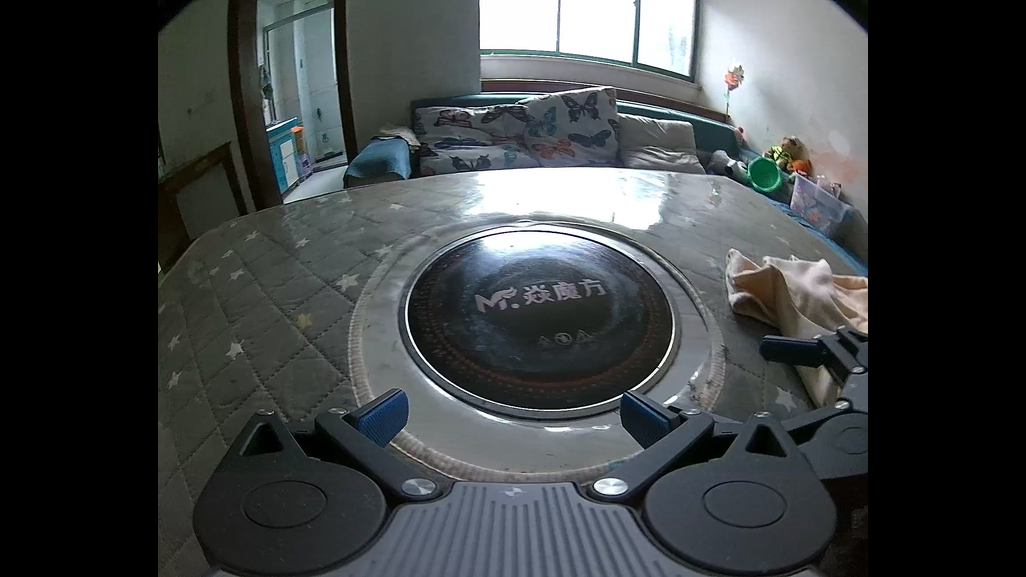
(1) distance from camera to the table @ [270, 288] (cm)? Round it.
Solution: 28 cm
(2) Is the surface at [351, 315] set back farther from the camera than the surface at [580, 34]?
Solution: No
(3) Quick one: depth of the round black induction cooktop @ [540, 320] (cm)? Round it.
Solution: 26 cm
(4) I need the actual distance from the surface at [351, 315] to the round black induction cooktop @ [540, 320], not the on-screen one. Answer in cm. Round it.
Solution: 16 cm
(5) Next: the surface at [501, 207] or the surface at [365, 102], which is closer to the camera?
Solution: The surface at [501, 207]
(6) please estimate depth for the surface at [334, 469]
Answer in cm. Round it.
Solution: 6 cm
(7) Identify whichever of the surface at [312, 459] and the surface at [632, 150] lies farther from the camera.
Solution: The surface at [632, 150]
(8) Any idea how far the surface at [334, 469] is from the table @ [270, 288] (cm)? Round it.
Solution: 32 cm
